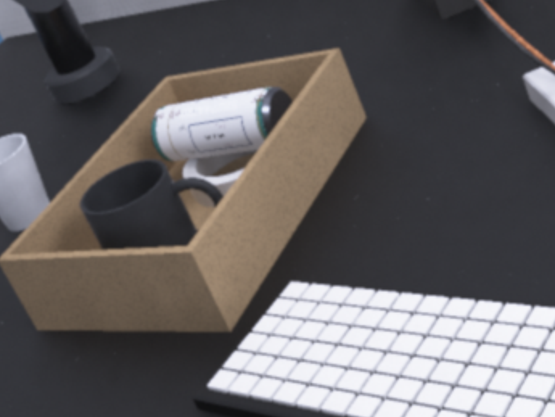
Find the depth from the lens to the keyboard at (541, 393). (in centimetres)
Close to 63.9 cm.
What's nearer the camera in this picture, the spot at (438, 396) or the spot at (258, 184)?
The spot at (438, 396), by the look of it.
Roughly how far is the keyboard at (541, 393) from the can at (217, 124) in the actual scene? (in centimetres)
Roughly 43.0 cm in a straight line.
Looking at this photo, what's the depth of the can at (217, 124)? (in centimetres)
About 97.6 cm.
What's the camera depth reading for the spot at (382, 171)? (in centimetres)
Somewhere near 94.4 cm.
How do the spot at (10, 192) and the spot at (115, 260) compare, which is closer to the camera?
The spot at (115, 260), I think.
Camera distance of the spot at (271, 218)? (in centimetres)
It's roughly 88.6 cm from the lens.
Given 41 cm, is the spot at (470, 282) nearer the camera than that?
No.
